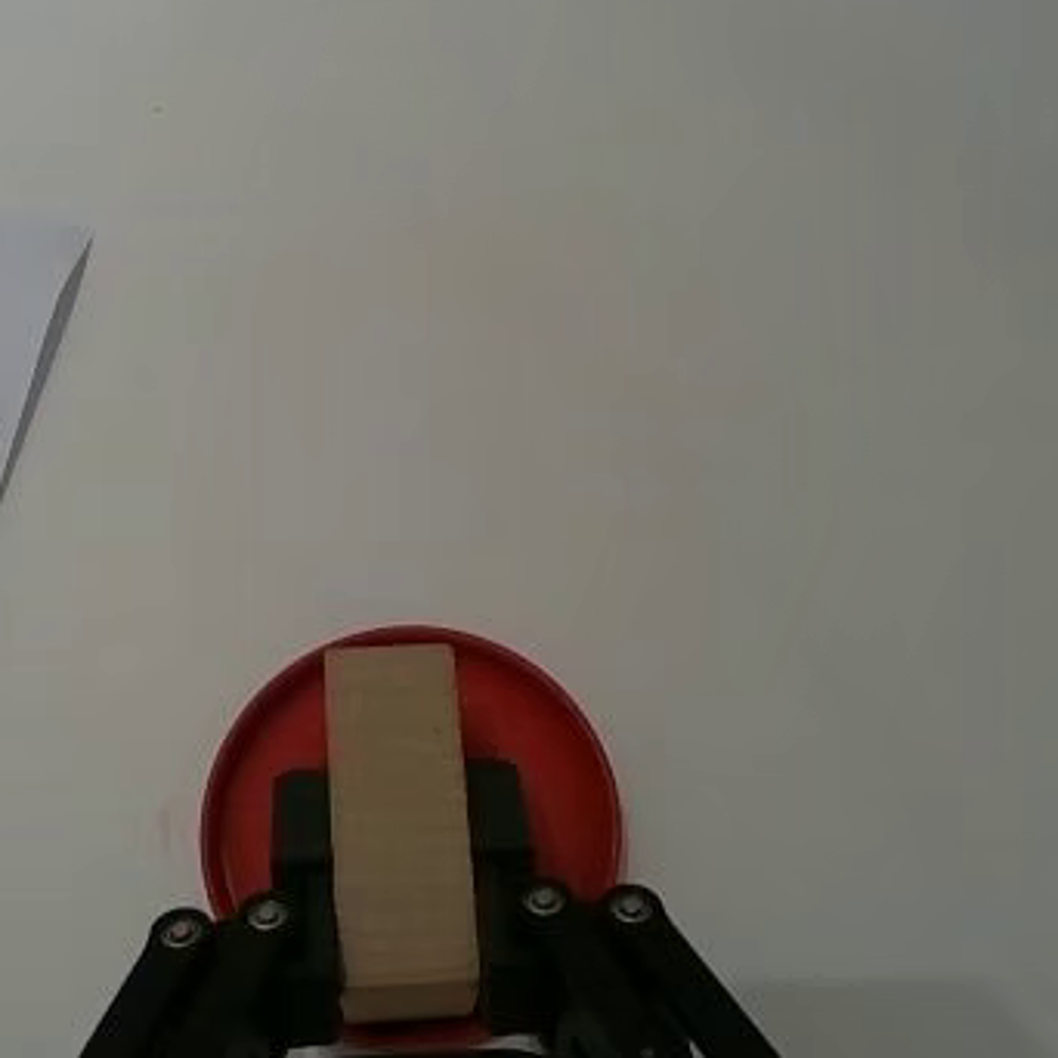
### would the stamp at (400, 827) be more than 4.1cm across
Nope.

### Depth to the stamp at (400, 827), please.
156mm.

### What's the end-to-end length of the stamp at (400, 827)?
47mm.

